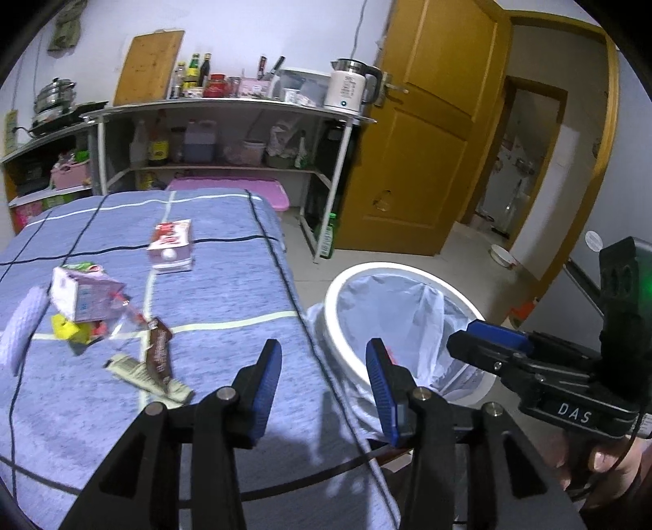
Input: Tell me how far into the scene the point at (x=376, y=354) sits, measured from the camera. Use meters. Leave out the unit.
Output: 0.103
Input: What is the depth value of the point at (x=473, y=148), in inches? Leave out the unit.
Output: 44.7
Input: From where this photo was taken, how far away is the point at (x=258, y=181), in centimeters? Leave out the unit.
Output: 110.9
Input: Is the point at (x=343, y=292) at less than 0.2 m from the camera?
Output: nope
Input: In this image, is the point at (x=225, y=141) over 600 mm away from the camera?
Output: yep
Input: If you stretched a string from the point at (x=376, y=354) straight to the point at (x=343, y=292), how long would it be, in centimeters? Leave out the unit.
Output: 22.5
